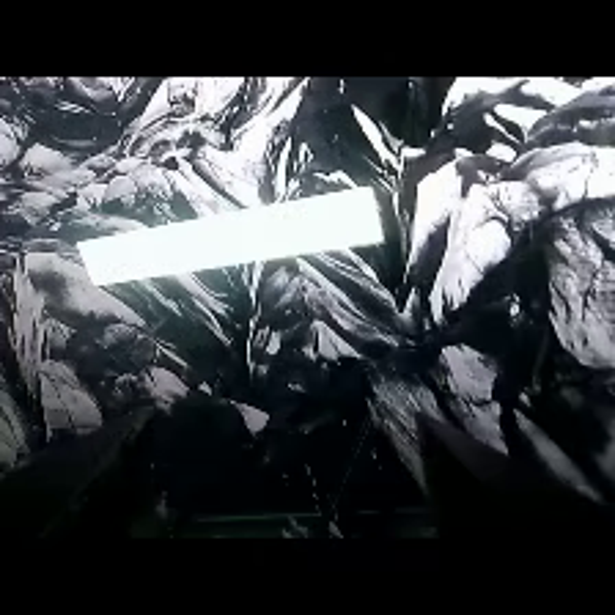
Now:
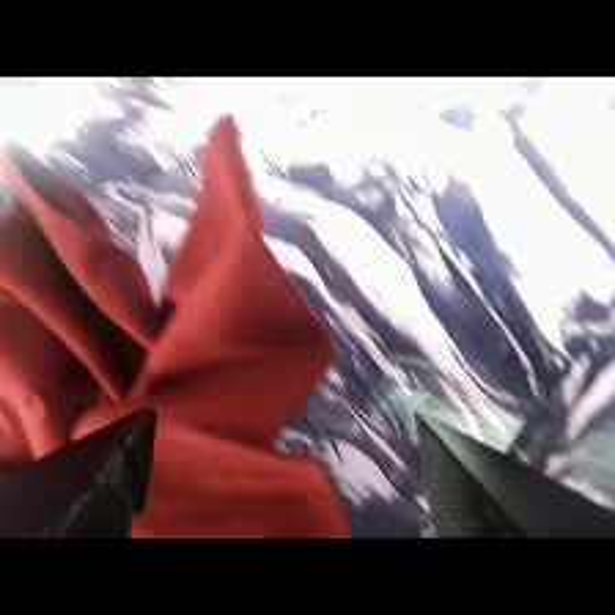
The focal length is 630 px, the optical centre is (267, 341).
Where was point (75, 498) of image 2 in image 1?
on the gripper
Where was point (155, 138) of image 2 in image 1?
[24, 203]
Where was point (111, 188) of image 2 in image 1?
out of view
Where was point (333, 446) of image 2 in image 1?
[149, 375]
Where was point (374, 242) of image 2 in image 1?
[146, 229]
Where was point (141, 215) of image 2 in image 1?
[15, 254]
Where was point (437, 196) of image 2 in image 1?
[168, 197]
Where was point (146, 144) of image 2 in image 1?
[18, 208]
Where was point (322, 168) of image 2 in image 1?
[115, 197]
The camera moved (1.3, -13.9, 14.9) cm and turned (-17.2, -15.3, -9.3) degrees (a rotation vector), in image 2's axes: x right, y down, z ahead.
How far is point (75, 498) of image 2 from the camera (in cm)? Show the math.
Match in image 1: it moves with the camera, so can't triangulate
Estimated depth ≈ 11.4 cm
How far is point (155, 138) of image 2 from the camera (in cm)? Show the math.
Match in image 1: (24, 203)
Lens distortion: small
Without the rotation = (24, 203) rotated by (17.2, 15.3, 9.3) degrees = (228, -28)
Shift in y = -28 - 138 = -166 px
Pixels from centre = -28 - 341 = -369 px
Depth = (focal length * move down - pixels from centre * move ahead) / shift = (630 * (-13.9) - (-369) * 14.9) / (-166) = (-8757 - (-5498.1)) / (-166) = -3258.9 / (-166) = 19.6 cm
